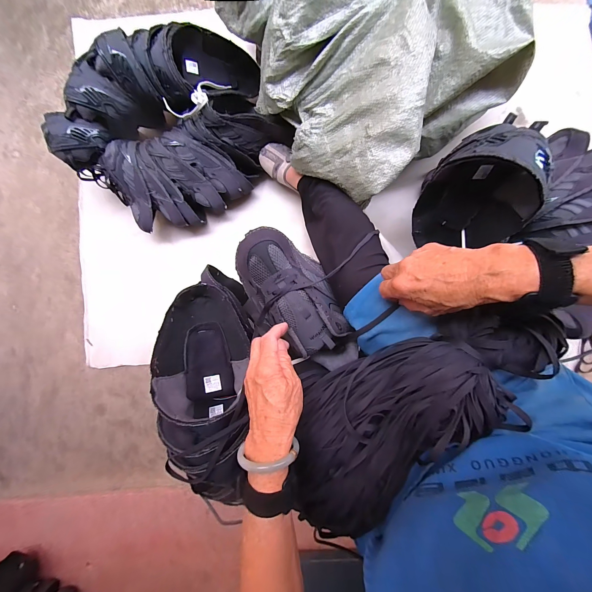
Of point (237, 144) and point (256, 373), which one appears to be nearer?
point (256, 373)

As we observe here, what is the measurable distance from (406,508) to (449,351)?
0.169 metres

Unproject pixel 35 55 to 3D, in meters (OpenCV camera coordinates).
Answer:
(-0.861, -0.796, 0.859)

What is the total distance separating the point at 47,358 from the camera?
833 mm

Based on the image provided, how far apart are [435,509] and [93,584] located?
1183 mm

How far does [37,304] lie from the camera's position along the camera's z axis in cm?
83.4

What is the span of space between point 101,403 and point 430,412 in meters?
0.943

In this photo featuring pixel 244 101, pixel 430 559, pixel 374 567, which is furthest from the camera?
pixel 244 101

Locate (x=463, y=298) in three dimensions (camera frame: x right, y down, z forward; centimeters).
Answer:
(16.0, 0.2, 24.8)

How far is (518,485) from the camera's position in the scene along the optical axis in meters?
0.220

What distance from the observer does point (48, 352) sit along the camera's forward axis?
832 mm

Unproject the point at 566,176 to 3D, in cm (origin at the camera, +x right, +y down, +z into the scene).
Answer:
(54.1, -24.0, 52.1)

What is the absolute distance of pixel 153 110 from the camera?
729 mm

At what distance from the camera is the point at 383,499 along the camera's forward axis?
0.312 m

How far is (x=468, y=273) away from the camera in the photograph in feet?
0.792

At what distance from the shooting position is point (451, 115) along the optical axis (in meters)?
0.532

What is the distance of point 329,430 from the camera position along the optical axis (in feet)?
1.092

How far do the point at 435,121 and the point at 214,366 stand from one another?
658 mm

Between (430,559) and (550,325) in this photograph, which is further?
(550,325)

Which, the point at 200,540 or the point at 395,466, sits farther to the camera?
the point at 200,540

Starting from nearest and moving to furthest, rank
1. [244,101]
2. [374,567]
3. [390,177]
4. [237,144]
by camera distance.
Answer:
[374,567]
[390,177]
[237,144]
[244,101]

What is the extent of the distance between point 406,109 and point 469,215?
0.228m

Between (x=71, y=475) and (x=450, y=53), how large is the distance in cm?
148.7
